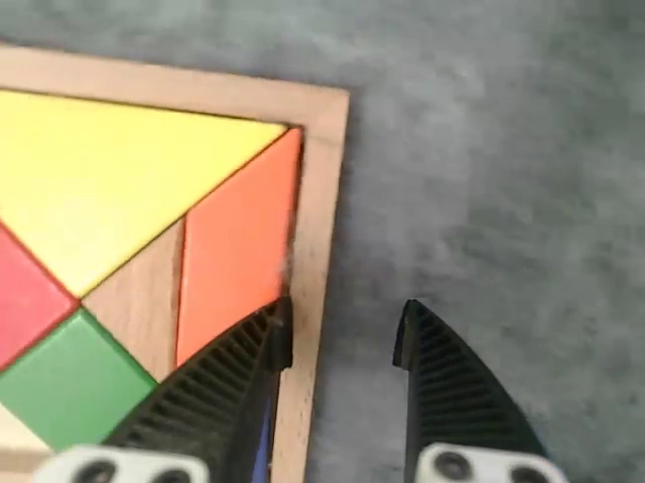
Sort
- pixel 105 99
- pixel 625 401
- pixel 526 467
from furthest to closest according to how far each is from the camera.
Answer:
1. pixel 625 401
2. pixel 105 99
3. pixel 526 467

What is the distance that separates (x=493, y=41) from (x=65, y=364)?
149 mm

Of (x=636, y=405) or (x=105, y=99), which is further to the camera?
(x=636, y=405)

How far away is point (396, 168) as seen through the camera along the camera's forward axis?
12.5 cm

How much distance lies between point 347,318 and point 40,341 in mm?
89

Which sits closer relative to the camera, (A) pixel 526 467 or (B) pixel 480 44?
(A) pixel 526 467

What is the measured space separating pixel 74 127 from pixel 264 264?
0.204ft

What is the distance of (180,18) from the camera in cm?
11.5

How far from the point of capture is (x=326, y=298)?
0.433 ft

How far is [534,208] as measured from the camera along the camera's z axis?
5.08 inches

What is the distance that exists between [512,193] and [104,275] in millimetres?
117

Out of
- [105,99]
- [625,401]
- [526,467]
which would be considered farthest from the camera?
[625,401]

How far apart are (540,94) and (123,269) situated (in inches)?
4.90

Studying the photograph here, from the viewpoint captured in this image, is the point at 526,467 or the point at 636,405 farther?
the point at 636,405

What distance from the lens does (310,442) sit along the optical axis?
14.2cm

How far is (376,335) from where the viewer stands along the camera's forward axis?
0.443ft

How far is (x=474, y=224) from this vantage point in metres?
0.129

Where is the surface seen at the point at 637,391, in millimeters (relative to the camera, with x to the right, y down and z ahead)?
(100, 48, 142)

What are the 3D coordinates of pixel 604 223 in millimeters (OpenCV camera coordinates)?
(82, -4, 131)

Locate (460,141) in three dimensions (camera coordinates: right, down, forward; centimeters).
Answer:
(3.9, -2.6, 12.4)

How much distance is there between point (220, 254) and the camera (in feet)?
0.428

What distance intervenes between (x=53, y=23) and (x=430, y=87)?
0.097m

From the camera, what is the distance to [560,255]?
0.434 ft
